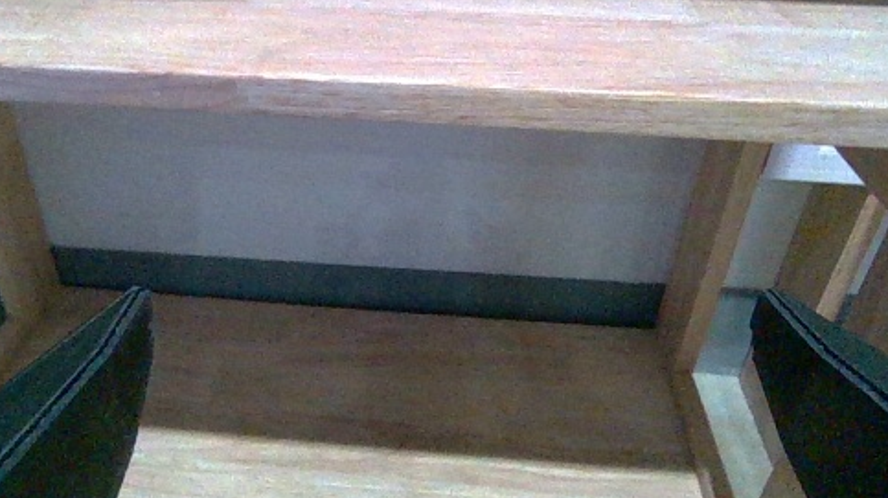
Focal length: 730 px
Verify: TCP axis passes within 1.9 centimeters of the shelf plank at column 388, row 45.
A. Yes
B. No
B
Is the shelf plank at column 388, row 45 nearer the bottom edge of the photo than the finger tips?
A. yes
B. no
B
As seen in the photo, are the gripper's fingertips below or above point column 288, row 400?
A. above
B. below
A
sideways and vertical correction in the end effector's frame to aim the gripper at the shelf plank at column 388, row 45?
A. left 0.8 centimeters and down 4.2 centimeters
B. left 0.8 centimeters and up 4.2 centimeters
A
